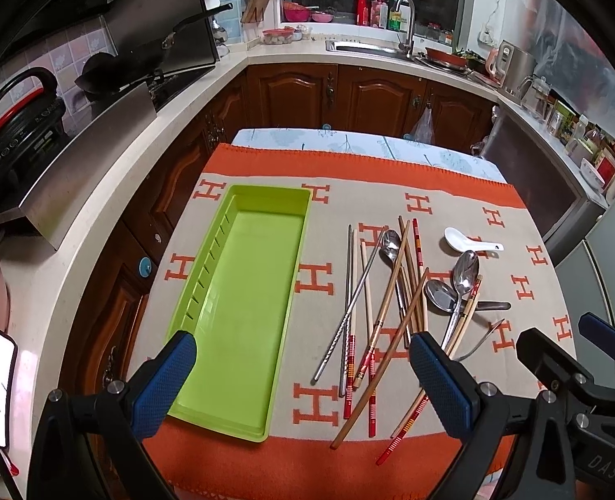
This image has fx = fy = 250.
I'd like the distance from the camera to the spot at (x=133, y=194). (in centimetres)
It's 34.6 cm away.
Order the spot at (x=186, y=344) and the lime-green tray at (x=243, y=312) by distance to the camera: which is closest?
The spot at (x=186, y=344) sits closer.
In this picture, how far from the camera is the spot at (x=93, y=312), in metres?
Looks like 0.257 m.
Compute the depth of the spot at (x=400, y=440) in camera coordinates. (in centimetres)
Estimated at 19.5 cm.
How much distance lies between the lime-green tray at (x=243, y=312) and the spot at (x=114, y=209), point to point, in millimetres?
I get 238 mm.
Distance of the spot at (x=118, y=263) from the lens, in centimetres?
Depth: 32.0 cm.
